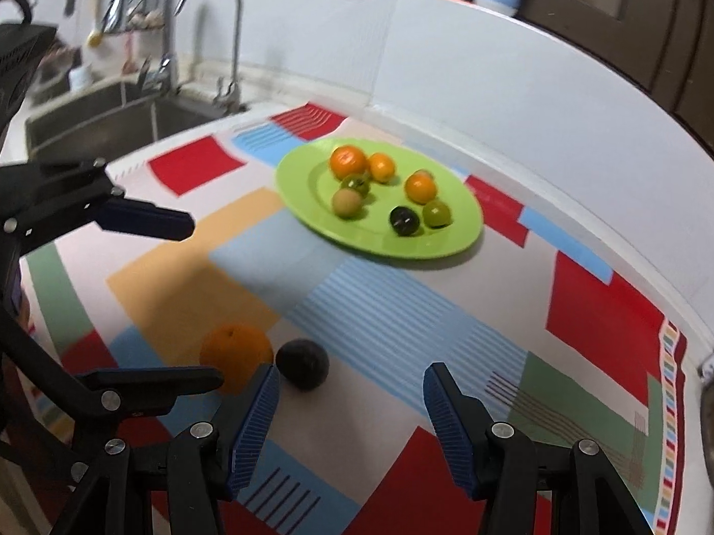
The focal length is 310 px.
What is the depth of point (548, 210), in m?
0.34
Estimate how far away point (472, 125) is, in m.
0.36
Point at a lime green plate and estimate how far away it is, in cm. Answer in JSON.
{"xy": [458, 239], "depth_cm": 27.4}
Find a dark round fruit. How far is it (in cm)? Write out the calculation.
Location: (302, 363)
Edges: (284, 343), (323, 382)
Apparent size = sqrt((323 - 284)**2 + (382 - 343)**2) = 55 px
Actual size ~ 3.1 cm
Distance from the camera = focal length * actual size / apparent size = 310 * 3.1 / 55 = 17.5 cm
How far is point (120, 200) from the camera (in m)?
0.12
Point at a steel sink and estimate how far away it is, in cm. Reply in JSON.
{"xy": [108, 112], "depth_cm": 46.1}
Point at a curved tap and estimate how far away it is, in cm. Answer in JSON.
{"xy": [237, 29], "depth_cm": 35.2}
